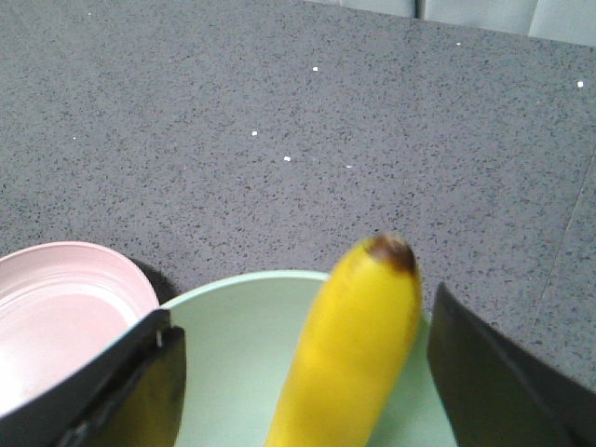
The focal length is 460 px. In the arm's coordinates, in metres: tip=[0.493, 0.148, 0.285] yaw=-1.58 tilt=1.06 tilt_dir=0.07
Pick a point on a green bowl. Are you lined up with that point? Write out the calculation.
Green bowl: pixel (243, 320)
Where the gripper would land, going straight down: (330, 401)
Gap right in the picture ≈ -0.043 m
Gap up in the picture ≈ 0.053 m
Picture right, in the arm's axes = (cos(yaw), sin(yaw)) = (cos(-1.58), sin(-1.58)) = (-0.009, -1.000)
Picture up, in the arm's axes = (-sin(yaw), cos(yaw)) = (1.000, -0.009)
Move = gap right · picture right + gap up · picture up = -0.043 · (-0.009, -1.000) + 0.053 · (1.000, -0.009) = (0.053, 0.043) m
Goal = tip + move = (0.493, 0.148) + (0.053, 0.043) = (0.546, 0.191) m
Distance to move = √(0.053² + 0.043²) = 0.068 m
Lined up (within 0.02 m)? 0.068 ≥ 0.02, so no
